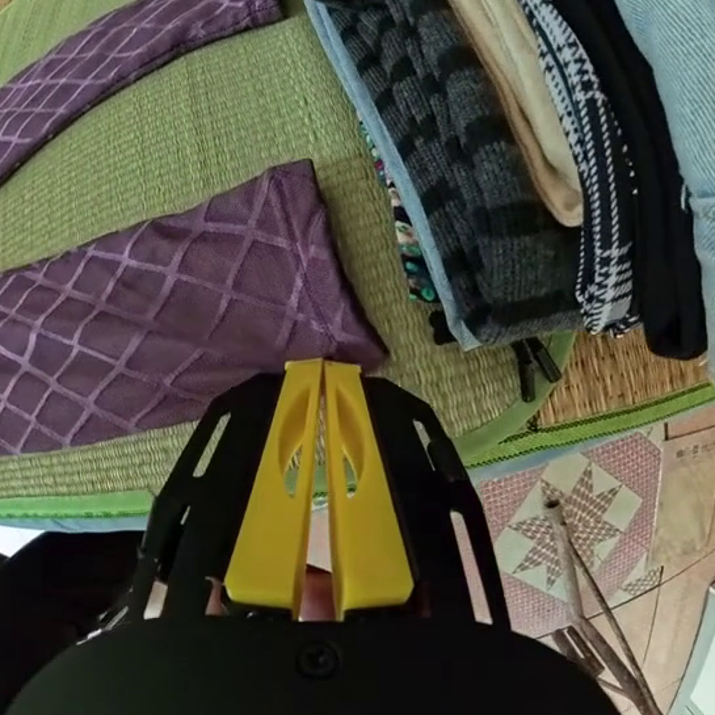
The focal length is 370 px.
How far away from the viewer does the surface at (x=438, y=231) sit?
14.1 cm.
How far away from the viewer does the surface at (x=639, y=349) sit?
20.8 cm.
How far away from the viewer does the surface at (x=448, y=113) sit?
11.4 cm.
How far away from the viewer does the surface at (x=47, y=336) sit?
20.9 cm.
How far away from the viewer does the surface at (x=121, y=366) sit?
20.8 cm.
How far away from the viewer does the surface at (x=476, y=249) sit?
13.1 cm.
